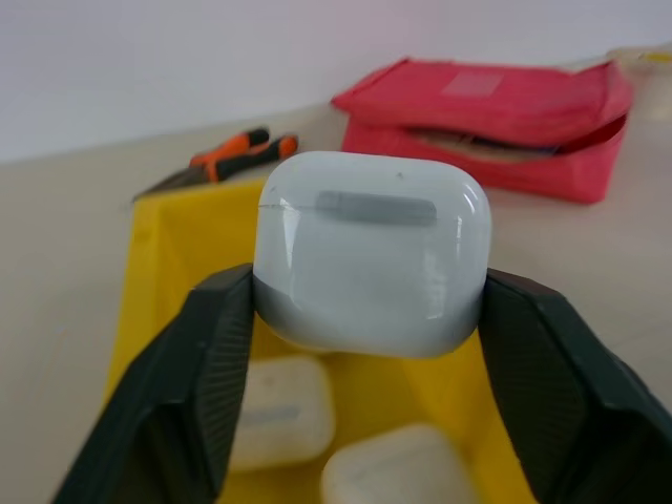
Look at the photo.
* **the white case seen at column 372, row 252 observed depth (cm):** 8.7
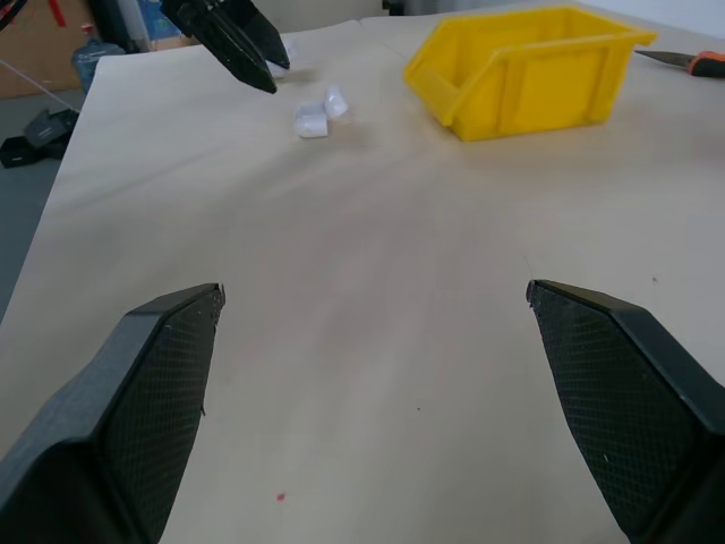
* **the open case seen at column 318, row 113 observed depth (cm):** 42.4
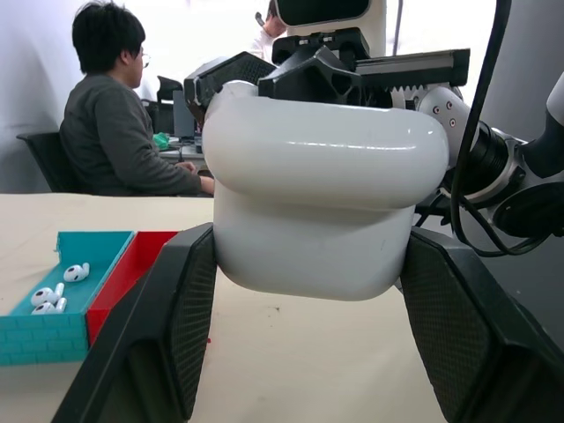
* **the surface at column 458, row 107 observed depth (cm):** 24.8
